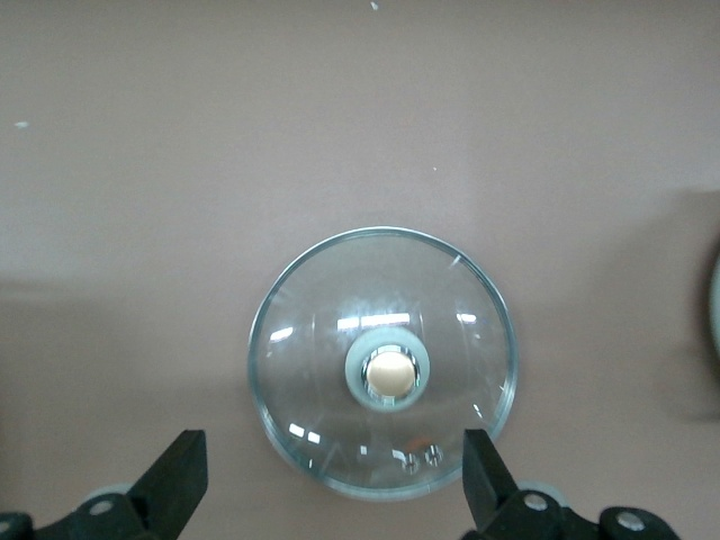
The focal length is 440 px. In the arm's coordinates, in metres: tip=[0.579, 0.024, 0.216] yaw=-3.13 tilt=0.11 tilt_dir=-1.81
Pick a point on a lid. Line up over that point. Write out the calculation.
Lid: at (383, 360)
Spot straight below the gripper: (346, 348)
Offset right in the picture: about 0.029 m
Offset up in the picture: about -0.001 m
Picture right, in the arm's axes = (cos(yaw), sin(yaw)) = (cos(-3.13), sin(-3.13)) = (-1.000, -0.012)
Picture up, in the arm's axes = (-sin(yaw), cos(yaw)) = (0.012, -1.000)
Move = offset right * picture right + offset up * picture up = 0.029 * (-1.000, -0.012) + (-0.001) * (0.012, -1.000) = (-0.029, 0.001) m
Target = tip + move = (0.579, 0.024) + (-0.029, 0.001) = (0.550, 0.025) m
Distance to move = sqrt((-0.029)^2 + 0.001^2) = 0.029 m
Already lined up (within 0.02 m)? 0.029 >= 0.02, so no
